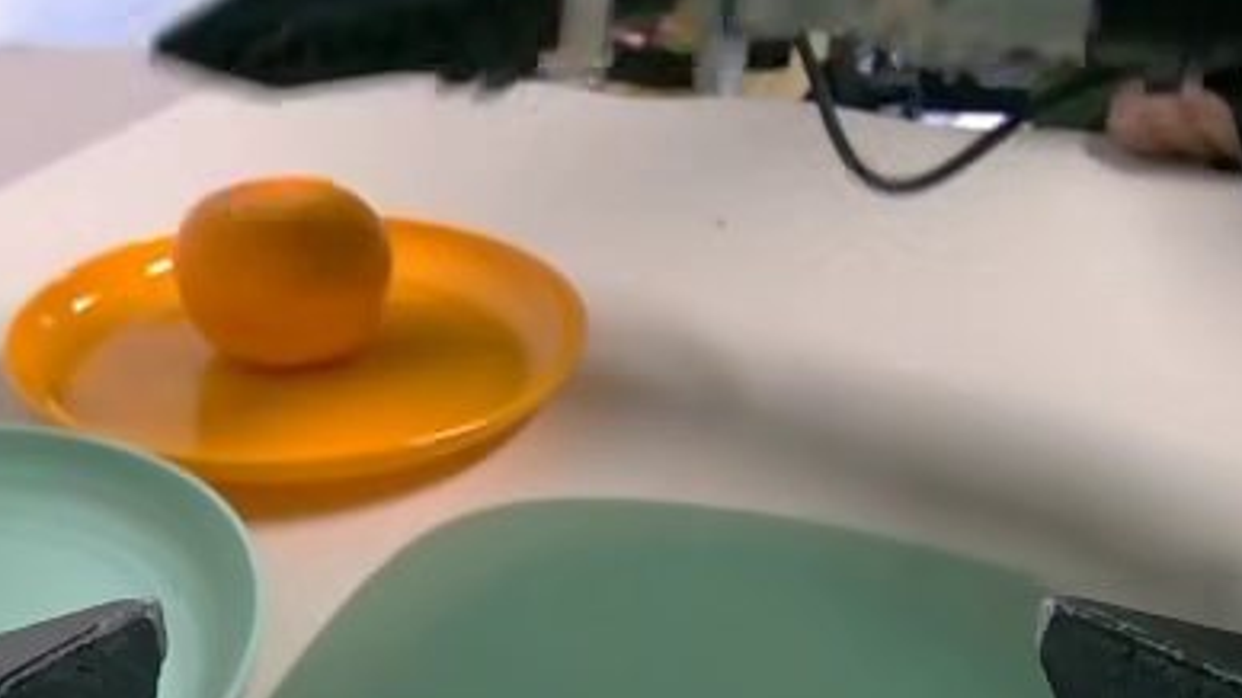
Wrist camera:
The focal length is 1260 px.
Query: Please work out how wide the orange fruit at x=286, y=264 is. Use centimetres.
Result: 7.2 cm or so.
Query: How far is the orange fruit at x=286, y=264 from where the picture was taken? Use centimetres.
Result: I'd estimate 40.7 cm.
